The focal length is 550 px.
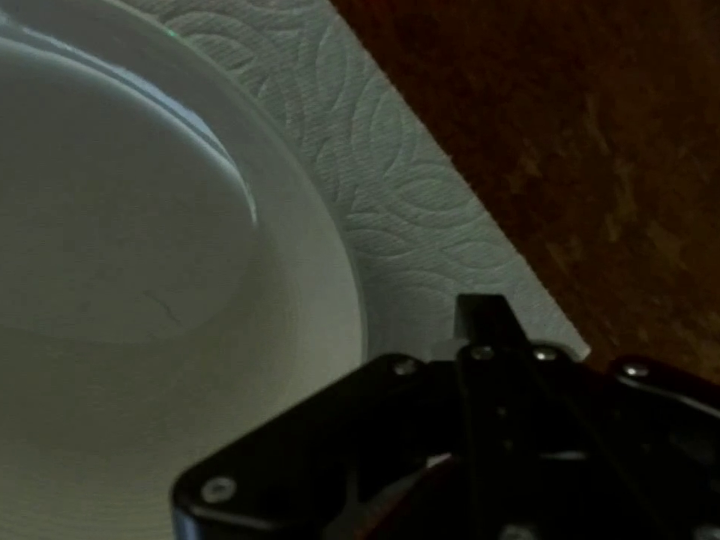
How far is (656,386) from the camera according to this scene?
0.364 ft

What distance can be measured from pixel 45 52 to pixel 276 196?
0.081 m

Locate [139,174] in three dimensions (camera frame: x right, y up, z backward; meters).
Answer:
(-0.074, 0.032, -0.187)

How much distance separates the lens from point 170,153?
0.183 m

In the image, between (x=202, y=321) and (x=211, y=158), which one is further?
(x=202, y=321)

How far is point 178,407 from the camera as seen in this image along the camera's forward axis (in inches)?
8.67

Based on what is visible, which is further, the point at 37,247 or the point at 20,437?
the point at 20,437

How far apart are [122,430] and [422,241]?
143mm

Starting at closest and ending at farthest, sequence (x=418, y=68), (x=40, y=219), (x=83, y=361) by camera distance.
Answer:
1. (x=418, y=68)
2. (x=40, y=219)
3. (x=83, y=361)

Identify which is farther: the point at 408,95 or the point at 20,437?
the point at 20,437

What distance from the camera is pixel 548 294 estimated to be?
199mm

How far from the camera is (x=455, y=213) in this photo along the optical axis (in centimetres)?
19.0

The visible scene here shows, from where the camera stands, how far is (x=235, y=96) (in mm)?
166

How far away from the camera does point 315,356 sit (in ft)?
0.657

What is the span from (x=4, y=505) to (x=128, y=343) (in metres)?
0.085

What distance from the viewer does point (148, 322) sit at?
21.0 cm

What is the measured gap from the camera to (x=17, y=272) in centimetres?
20.4

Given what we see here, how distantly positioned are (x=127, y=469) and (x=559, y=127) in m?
0.210

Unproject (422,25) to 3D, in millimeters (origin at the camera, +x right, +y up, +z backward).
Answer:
(20, 76, -171)

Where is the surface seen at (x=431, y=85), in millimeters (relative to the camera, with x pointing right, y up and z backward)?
(23, 60, -177)

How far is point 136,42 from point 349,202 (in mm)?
80

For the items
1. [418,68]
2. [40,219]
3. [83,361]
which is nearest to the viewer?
[418,68]

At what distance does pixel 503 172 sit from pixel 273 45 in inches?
3.36
